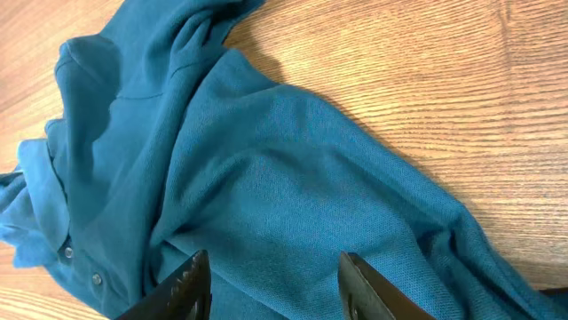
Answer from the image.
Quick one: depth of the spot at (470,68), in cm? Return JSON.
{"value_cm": 16.7}
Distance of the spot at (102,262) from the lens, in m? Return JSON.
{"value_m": 0.252}
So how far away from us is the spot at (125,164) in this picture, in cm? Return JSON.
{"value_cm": 24.2}
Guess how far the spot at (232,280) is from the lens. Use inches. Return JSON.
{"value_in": 6.9}
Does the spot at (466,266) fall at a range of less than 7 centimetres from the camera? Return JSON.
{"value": false}
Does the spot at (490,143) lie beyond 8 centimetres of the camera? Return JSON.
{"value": true}
